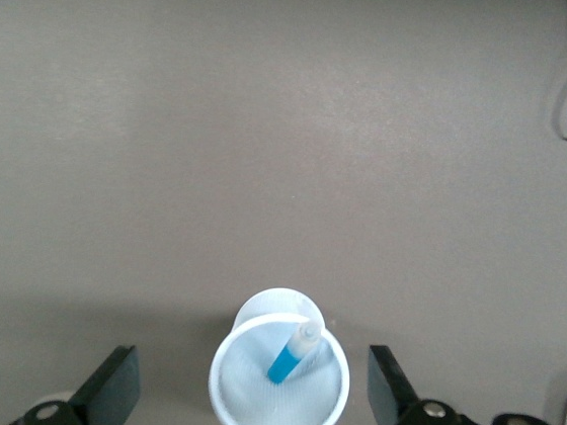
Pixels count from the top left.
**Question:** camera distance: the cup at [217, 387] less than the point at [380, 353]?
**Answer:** No

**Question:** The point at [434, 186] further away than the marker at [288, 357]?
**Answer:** Yes

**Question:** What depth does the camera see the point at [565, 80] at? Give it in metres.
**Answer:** Depth: 0.362m.

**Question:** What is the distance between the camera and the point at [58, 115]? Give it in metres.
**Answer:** Close to 0.332m.

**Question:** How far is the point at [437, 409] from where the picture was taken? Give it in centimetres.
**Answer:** The point at [437, 409] sits about 10.2cm away.

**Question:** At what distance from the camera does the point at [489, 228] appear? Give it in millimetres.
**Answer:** The depth is 357mm.

